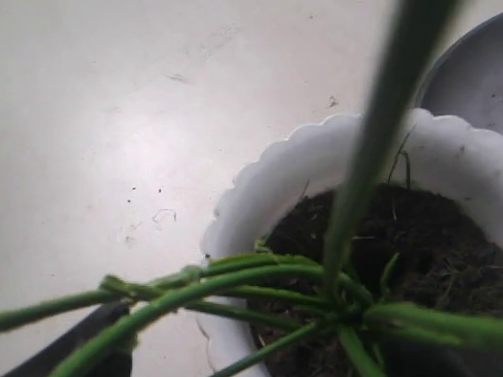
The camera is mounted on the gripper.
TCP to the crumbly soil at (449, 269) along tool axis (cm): 4.8
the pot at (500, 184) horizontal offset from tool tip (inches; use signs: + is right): +3.2
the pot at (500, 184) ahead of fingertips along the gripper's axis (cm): 5.3
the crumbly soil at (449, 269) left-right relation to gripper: right
